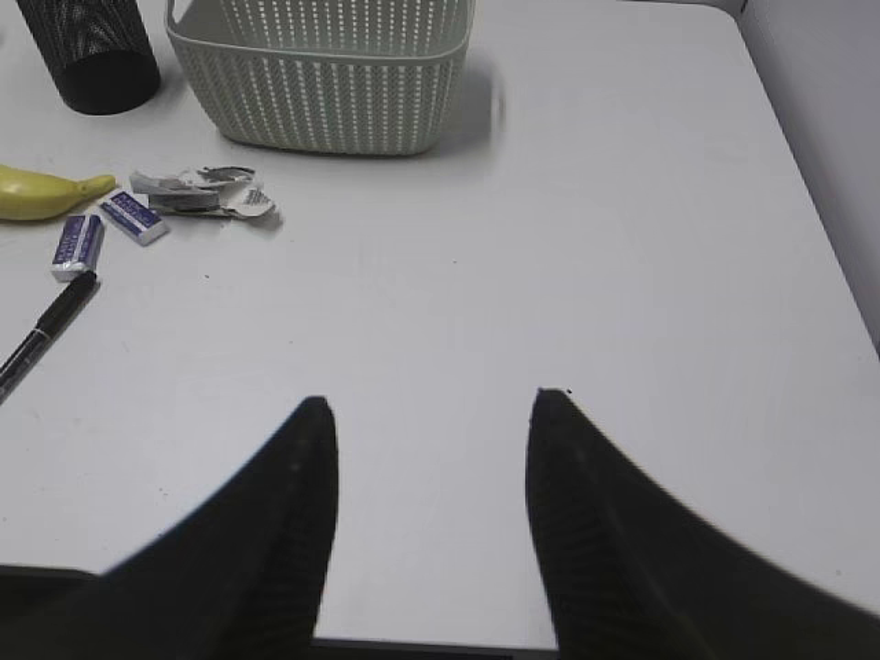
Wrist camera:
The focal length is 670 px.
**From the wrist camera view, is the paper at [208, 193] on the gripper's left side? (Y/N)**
Y

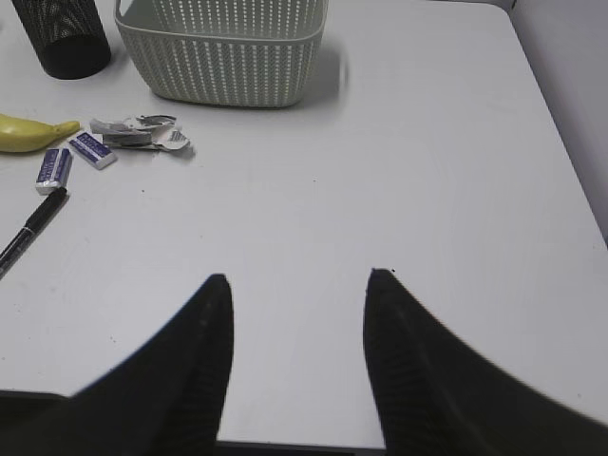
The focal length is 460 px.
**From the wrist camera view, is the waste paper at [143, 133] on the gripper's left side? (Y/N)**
Y

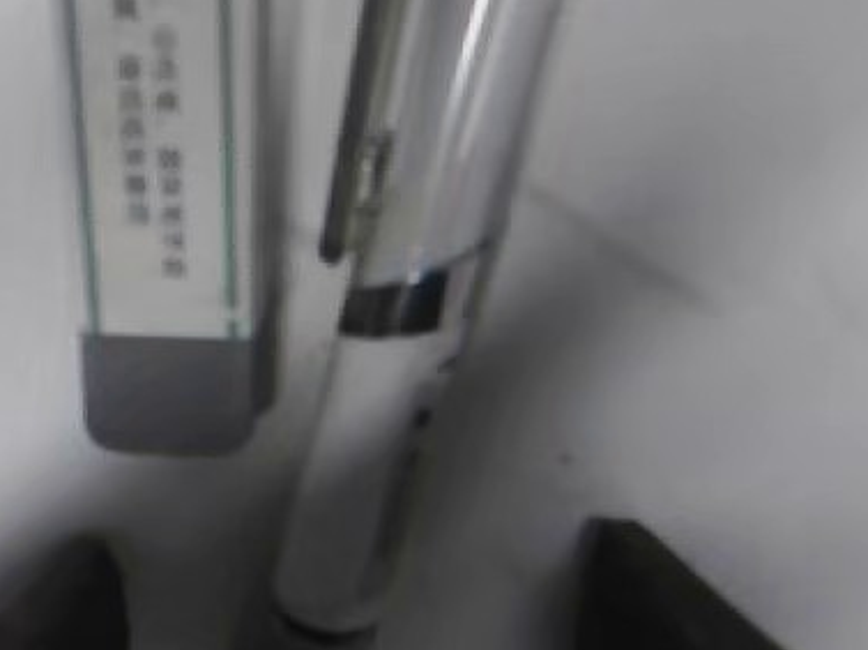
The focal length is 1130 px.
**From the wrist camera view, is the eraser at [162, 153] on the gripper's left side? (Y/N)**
Y

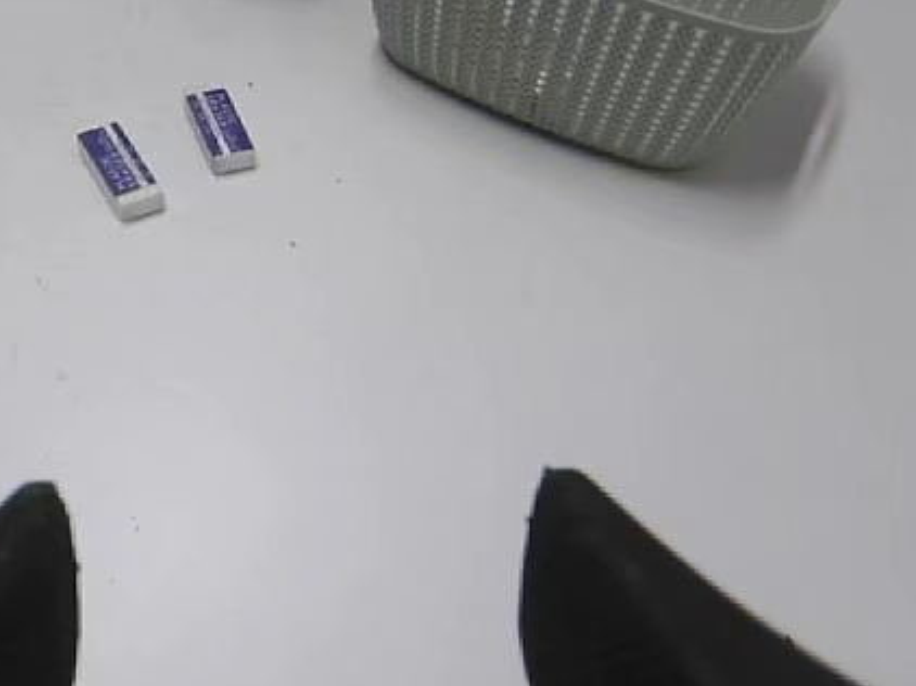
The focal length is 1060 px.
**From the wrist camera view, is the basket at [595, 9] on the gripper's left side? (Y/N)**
N

